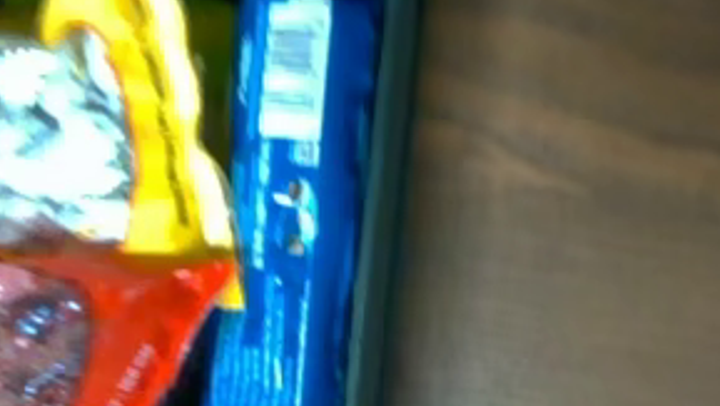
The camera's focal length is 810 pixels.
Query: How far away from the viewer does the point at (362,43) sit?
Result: 0.228 m.
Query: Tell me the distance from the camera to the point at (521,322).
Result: 0.260 m.
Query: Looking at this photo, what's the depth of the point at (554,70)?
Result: 0.264 m.
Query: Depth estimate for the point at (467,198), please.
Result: 0.264 m.
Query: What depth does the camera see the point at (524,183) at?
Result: 0.262 m.
